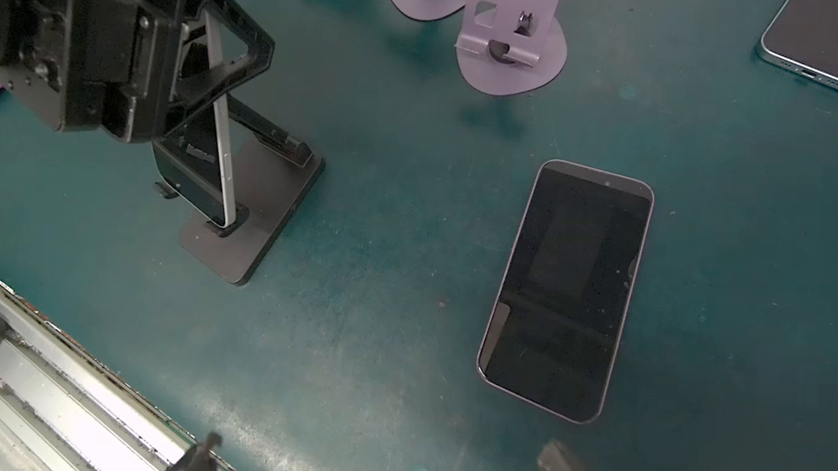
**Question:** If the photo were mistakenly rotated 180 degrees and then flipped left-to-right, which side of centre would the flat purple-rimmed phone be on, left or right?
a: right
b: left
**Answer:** a

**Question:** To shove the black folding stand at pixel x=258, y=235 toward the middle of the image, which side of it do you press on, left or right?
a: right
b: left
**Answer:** b

